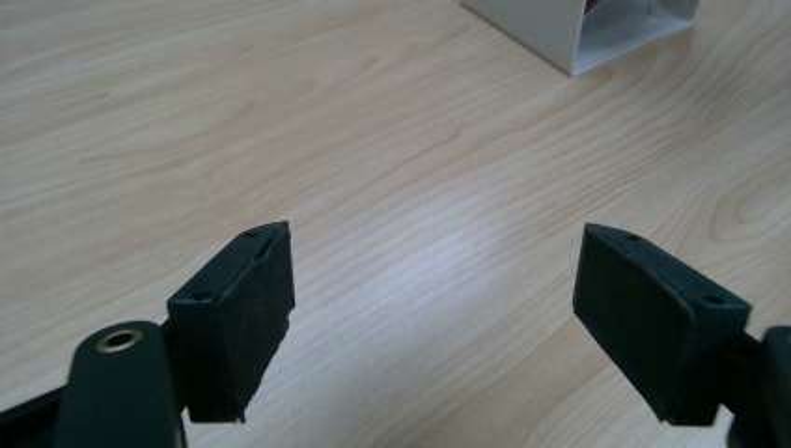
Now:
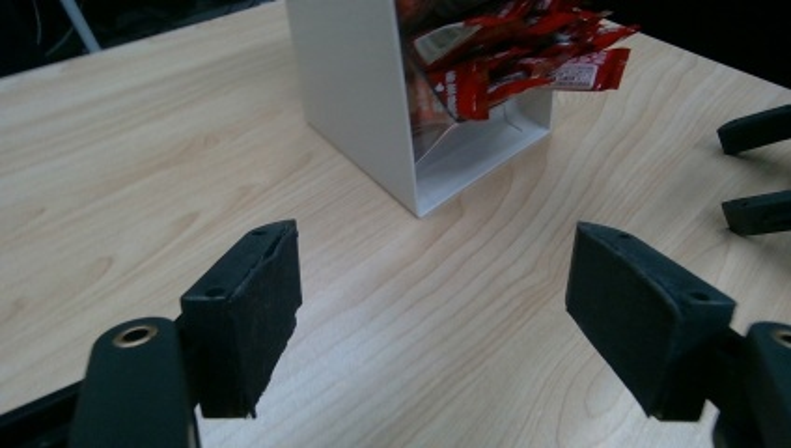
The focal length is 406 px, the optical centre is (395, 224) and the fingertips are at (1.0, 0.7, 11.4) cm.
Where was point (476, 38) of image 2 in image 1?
out of view
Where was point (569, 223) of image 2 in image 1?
[715, 92]
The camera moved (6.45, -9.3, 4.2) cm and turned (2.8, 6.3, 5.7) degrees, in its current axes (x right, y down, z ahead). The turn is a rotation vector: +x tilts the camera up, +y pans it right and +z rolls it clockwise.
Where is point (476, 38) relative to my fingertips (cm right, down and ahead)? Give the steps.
In image 1: out of view, so can't triangulate
Depth by eye ≈ 17.3 cm
Right of the camera = (x - centre x) × depth / focal length = (476 - 395) × 17.3 / 406 = 3.5 cm
Down from the camera = (y - centre y) × depth / focal length = (38 - 224) × 17.3 / 406 = -7.9 cm
Offset = (right, down, depth) - fingertips = (3.5, -7.9, 17.3) - (1.0, 0.7, 11.4) = (2.5, -8.6, 5.9) cm
If I closed now, would that point be between the fingertips? no
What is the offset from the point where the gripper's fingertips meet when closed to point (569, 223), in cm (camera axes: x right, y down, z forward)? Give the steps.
In image 1: (715, 92)
Lens distortion: small
Without the rotation = (715, 92) rotated by (-2.8, -6.3, -5.7) degrees = (632, 96)
Disparity in y = 96 - 223 = -127 px
Pixels from centre = 96 - 224 = -128 px
Depth = (focal length × move down - pixels from centre × move ahead) / disparity = (406 × (-9.3) - (-128) × 4.2) / (-127) = (-3775.8 - (-537.6)) / (-127) = -3238.2 / (-127) = 25.5 cm
Right of the camera = (x - centre x) × depth / focal length = (569 - 395) × 25.5 / 406 = 10.9 cm
Down from the camera = (y - centre y) × depth / focal length = (223 - 224) × 25.5 / 406 = -0.1 cm
Offset = (right, down, depth) - fingertips = (10.9, -0.1, 25.5) - (1.0, 0.7, 11.4) = (9.9, -0.8, 14.1) cm
If I closed now, would that point be between the fingertips? no
